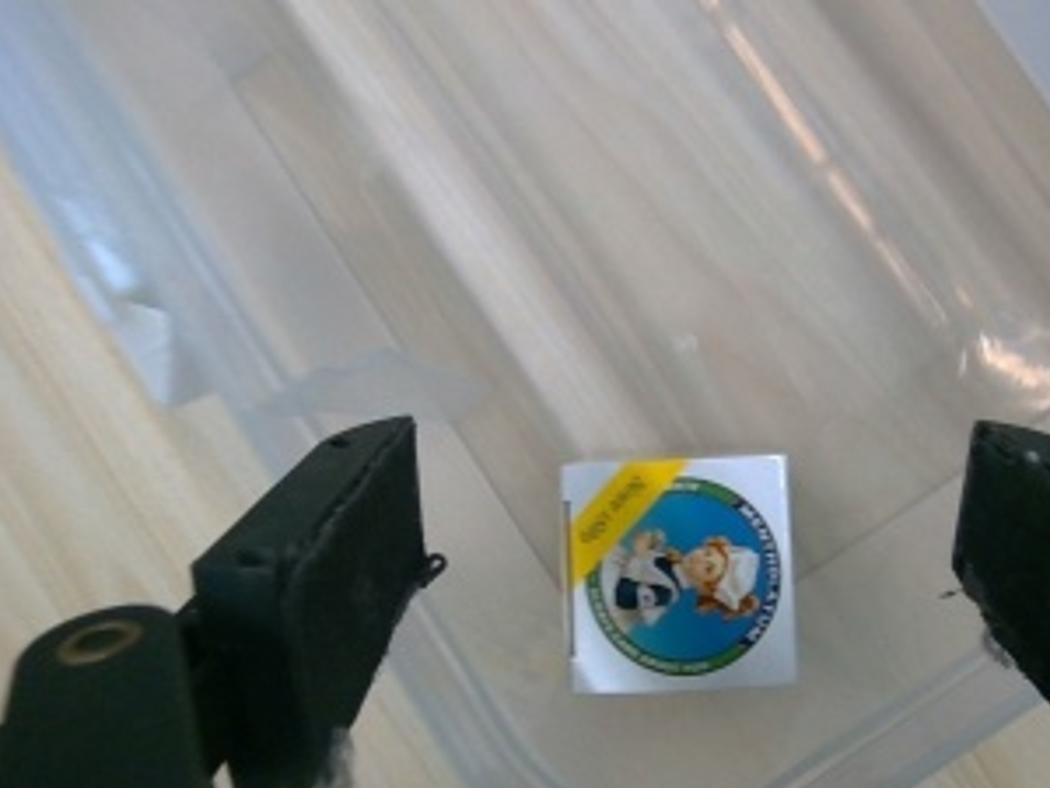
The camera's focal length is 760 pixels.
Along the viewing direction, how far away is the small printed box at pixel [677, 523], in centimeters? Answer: 14.8 cm
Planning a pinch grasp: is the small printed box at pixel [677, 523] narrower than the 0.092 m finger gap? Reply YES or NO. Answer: YES
